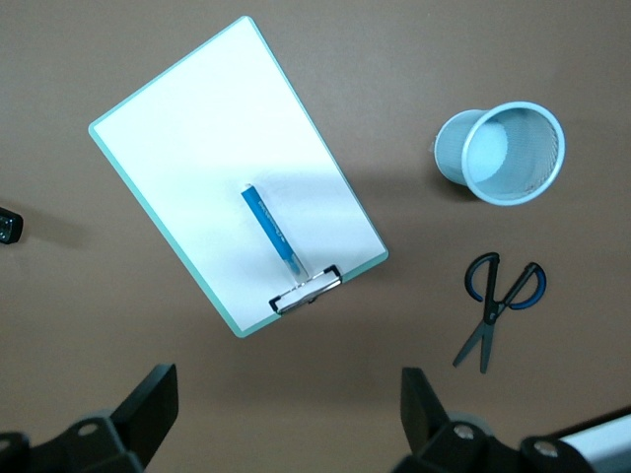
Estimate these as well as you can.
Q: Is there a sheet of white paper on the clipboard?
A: Yes, a white sheet covers most of the clipboard.
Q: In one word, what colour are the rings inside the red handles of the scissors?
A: Blue-not-red
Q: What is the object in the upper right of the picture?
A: A light blue mesh cup
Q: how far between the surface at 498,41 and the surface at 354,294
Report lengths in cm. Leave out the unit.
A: 32.1
